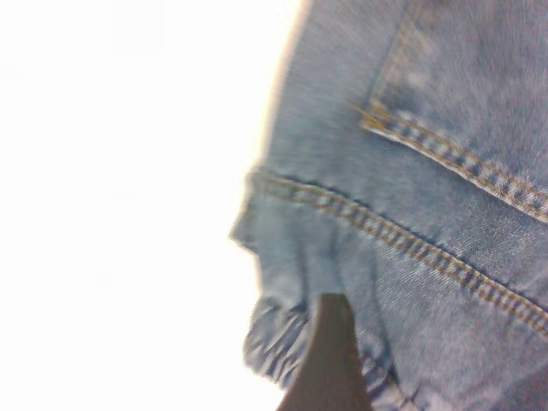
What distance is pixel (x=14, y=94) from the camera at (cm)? 33.3 cm
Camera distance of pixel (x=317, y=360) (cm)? 9.5 cm
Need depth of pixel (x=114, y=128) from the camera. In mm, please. 318 mm
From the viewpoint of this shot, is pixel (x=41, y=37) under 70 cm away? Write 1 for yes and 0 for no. 1
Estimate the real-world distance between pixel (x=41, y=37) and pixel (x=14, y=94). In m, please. 0.041 m
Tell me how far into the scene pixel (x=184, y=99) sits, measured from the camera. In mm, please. 303 mm
